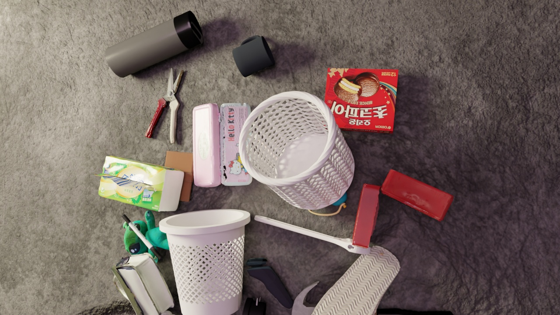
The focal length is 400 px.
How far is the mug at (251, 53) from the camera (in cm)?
95.9
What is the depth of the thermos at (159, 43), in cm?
101.8
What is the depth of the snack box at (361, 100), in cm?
89.0
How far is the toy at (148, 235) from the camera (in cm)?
98.6
